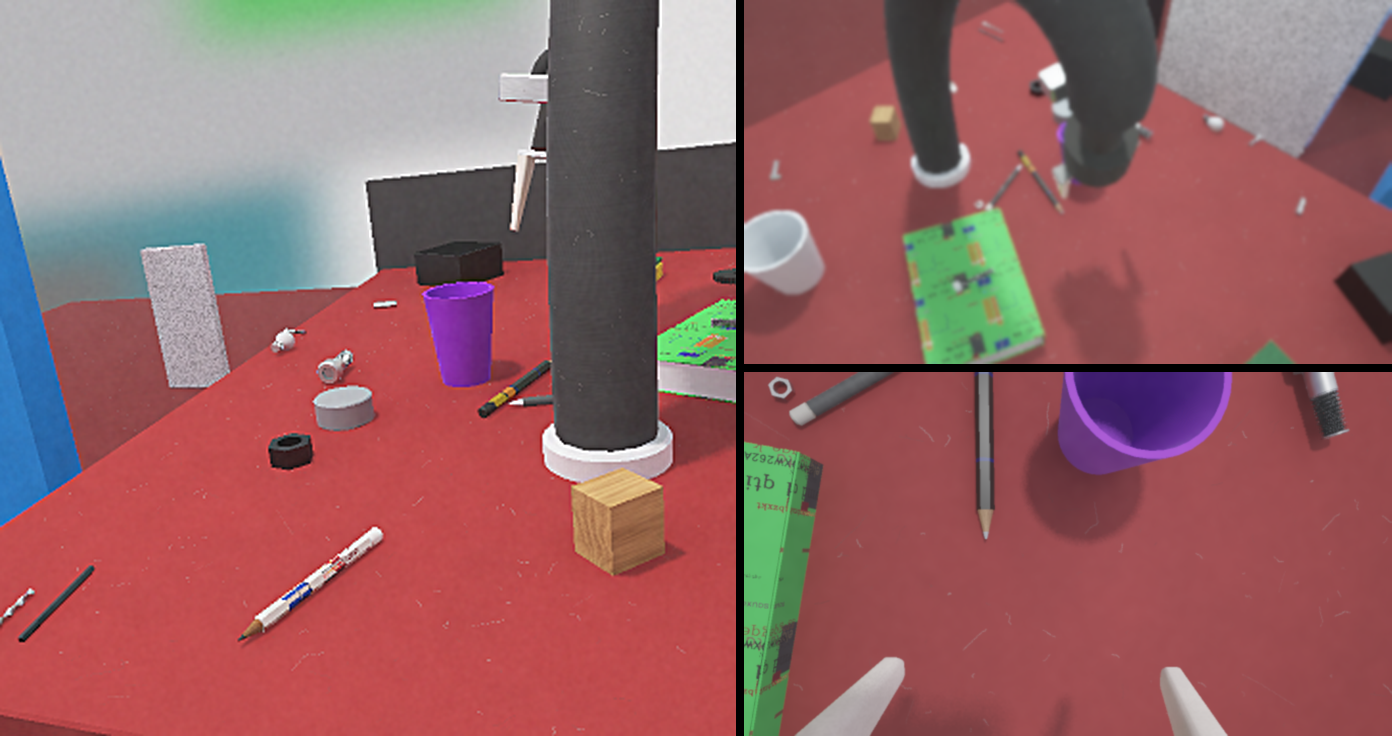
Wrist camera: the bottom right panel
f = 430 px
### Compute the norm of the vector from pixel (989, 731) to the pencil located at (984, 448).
6.2 inches

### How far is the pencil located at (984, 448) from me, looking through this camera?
9.2 inches

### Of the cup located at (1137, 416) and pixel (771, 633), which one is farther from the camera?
the cup located at (1137, 416)

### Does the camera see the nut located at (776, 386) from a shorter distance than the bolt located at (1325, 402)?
yes

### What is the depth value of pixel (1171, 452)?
6.5 inches

